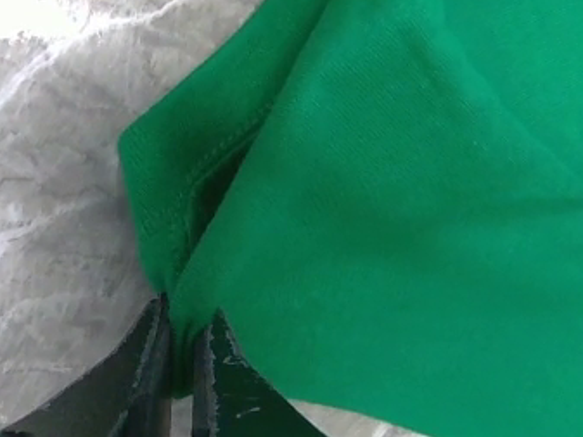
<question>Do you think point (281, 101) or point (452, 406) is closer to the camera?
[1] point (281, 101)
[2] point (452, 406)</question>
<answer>[1]</answer>
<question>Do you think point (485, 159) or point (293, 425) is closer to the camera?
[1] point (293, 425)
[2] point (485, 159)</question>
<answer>[1]</answer>
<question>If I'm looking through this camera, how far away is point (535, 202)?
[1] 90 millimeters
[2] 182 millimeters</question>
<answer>[2]</answer>
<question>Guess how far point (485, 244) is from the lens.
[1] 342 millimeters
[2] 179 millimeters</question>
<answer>[2]</answer>
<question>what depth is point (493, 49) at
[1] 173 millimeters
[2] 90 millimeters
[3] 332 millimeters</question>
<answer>[1]</answer>
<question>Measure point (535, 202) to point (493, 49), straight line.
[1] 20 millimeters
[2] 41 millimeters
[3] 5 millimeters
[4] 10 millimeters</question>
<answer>[2]</answer>
